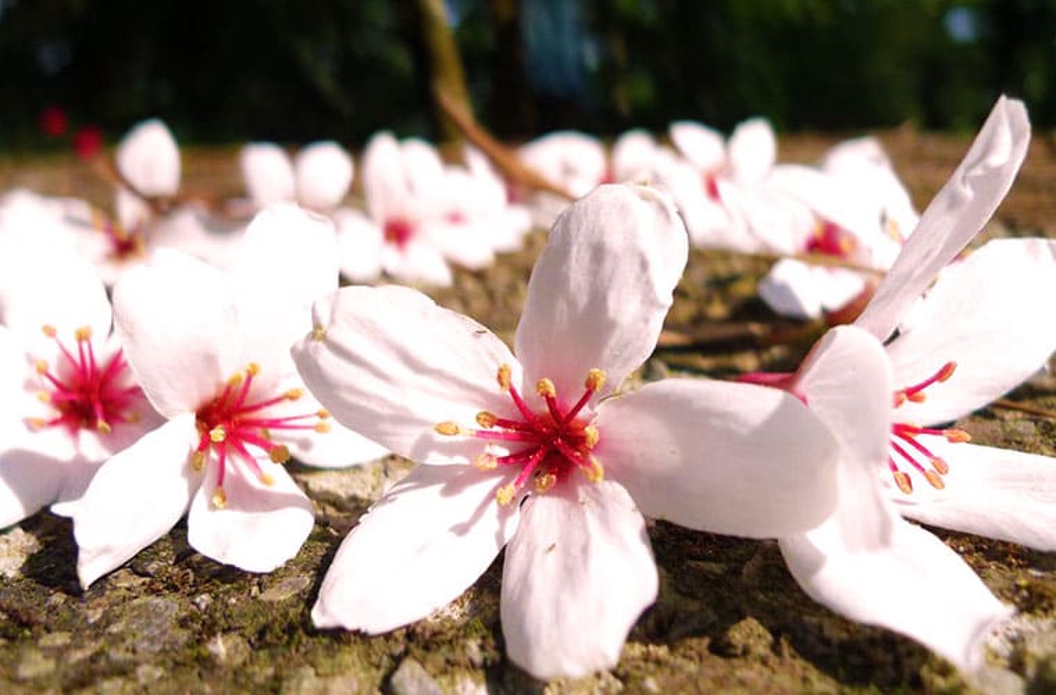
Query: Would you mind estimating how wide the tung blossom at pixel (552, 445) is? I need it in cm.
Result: 4.6 centimeters
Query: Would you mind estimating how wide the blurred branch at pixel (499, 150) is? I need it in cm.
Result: 0.4 centimeters
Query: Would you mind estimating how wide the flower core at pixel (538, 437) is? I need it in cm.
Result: 1.6 centimeters
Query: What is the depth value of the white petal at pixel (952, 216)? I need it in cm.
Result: Approximately 11.9 centimeters.
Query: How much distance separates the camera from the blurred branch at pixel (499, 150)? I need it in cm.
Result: The depth is 24.5 centimeters.
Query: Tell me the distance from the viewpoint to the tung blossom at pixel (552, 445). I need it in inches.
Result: Maybe 5.1 inches.
